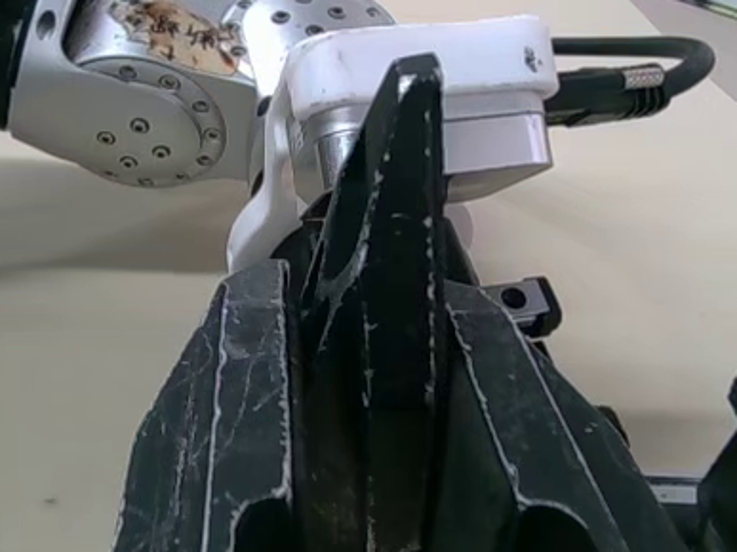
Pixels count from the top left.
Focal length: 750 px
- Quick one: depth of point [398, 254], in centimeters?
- Roughly 7.1cm
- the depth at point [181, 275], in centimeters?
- Roughly 24.4cm
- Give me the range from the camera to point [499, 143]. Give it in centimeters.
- Roughly 12.2cm
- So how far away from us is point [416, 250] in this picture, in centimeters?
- Roughly 7.2cm
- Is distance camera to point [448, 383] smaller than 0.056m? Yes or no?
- No
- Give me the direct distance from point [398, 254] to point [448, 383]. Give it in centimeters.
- Roughly 1.3cm
